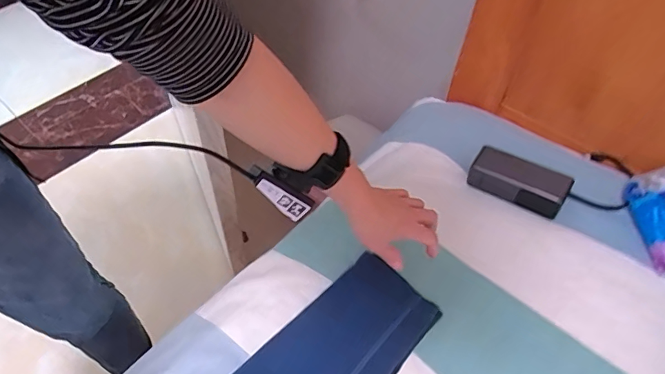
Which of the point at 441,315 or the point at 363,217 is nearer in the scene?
the point at 363,217

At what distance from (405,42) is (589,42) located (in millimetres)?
417

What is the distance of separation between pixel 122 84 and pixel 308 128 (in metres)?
1.71

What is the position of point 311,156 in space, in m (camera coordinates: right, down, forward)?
(-0.022, -0.029, 0.437)

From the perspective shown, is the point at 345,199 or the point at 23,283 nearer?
the point at 345,199

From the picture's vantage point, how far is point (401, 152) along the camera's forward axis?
0.81m

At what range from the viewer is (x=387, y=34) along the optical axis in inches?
46.35

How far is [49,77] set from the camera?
196.3 cm

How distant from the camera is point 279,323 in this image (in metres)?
0.61

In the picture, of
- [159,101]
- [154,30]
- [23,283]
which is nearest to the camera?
[154,30]

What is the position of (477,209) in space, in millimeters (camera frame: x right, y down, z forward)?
(225, 36, 750)

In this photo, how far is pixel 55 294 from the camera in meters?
0.60

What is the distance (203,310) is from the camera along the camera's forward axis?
654 mm

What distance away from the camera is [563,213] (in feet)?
2.31

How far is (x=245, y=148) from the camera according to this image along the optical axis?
106.1 cm

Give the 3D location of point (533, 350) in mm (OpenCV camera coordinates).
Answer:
(243, 201, 587)

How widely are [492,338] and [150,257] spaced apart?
1.09 metres

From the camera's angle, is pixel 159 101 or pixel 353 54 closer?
pixel 353 54

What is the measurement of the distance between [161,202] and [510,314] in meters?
1.16

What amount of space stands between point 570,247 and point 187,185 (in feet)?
3.78

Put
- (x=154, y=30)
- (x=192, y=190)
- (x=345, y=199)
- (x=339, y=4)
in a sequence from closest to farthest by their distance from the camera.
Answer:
1. (x=154, y=30)
2. (x=345, y=199)
3. (x=339, y=4)
4. (x=192, y=190)

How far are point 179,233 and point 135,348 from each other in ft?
2.00

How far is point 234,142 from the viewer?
105.3cm
